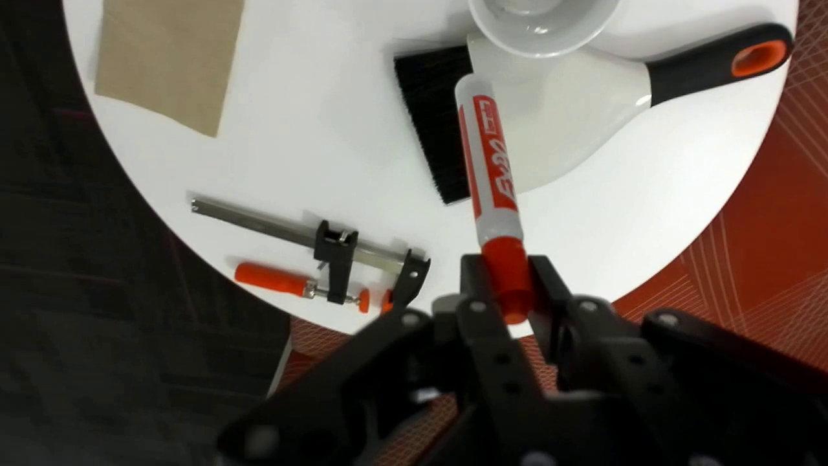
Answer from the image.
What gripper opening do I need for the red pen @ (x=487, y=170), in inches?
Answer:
The breadth of the red pen @ (x=487, y=170) is about 0.6 in.
